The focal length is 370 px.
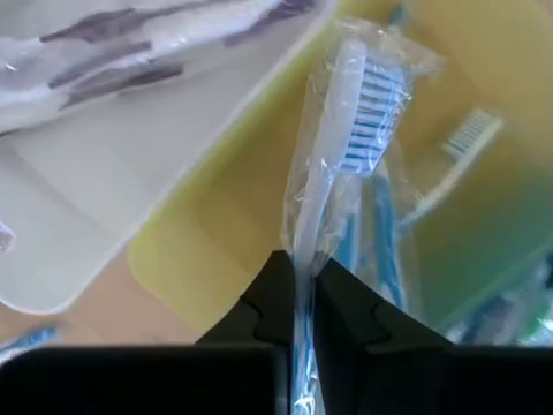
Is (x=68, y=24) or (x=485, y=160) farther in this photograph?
(x=485, y=160)

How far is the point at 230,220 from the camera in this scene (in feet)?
0.742

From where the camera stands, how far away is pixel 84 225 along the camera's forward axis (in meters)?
0.229

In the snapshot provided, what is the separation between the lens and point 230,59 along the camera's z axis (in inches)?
7.62

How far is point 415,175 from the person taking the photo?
202 millimetres

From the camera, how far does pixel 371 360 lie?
59 millimetres

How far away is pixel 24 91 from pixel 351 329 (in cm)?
18.1

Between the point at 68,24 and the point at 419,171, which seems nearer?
the point at 68,24

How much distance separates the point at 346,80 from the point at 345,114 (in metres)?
0.010

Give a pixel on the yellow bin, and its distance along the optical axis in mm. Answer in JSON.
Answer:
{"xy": [499, 219], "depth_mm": 210}

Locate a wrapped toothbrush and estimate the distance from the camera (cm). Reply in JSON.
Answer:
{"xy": [343, 128], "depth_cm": 11.6}

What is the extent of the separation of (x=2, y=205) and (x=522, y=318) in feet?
0.949

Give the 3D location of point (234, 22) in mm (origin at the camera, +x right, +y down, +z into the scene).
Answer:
(-15, -65, 130)

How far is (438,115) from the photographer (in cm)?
20.0

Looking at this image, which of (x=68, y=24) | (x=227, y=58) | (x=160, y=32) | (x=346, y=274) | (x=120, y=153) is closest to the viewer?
(x=346, y=274)

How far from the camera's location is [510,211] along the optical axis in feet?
0.677

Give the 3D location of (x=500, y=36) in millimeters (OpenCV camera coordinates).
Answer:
(109, -83, 182)

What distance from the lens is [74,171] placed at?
0.729ft

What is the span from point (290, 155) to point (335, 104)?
0.332 ft
